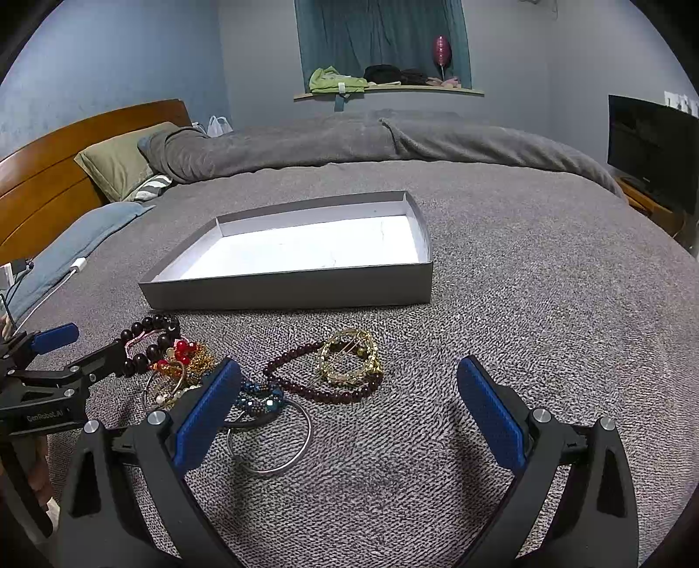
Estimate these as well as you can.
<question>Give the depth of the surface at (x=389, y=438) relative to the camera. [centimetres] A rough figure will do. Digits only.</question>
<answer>12</answer>
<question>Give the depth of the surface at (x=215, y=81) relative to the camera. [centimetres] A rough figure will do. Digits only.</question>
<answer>164</answer>
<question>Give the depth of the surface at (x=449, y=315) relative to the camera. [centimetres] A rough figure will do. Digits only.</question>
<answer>18</answer>
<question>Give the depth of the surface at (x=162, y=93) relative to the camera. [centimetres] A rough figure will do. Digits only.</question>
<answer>115</answer>
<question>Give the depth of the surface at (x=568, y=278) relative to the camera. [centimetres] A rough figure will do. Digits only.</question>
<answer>19</answer>
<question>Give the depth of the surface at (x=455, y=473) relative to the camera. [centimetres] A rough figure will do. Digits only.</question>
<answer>10</answer>
